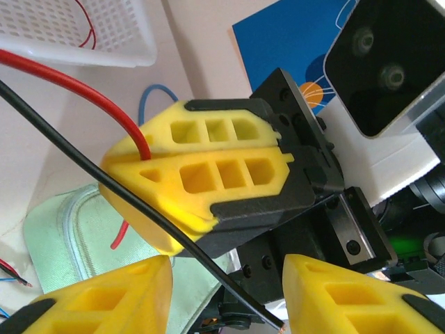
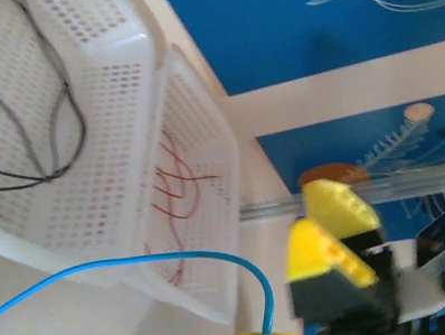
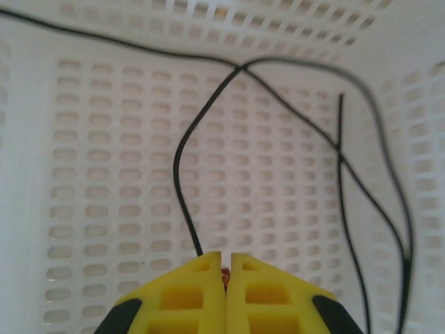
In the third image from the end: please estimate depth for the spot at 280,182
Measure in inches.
~3.8 in

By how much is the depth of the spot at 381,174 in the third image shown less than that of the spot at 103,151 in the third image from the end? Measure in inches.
9.9 in

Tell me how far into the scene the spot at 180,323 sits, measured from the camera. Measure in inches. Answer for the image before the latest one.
~28.0 in

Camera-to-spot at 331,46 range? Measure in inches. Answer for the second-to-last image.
~26.1 in

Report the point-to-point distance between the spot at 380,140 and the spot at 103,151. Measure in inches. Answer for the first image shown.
~15.8 in

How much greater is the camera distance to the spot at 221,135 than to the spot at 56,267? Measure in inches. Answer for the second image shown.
~17.3 in

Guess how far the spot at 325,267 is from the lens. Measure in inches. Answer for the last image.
~6.8 in

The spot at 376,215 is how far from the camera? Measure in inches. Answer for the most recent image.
~6.8 in

